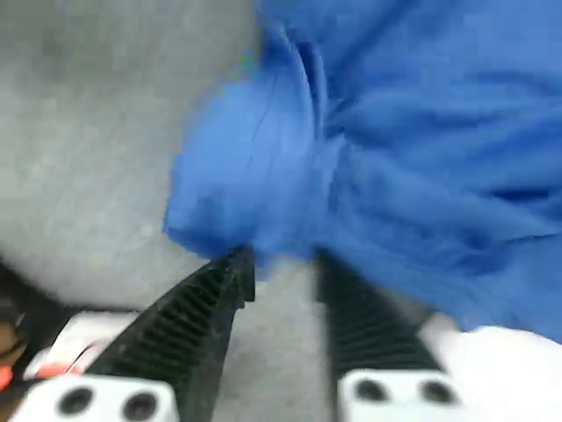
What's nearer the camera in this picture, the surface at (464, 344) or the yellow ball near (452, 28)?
not in this picture
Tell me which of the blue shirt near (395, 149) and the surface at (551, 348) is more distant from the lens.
surface at (551, 348)
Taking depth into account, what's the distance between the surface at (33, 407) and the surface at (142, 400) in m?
0.018
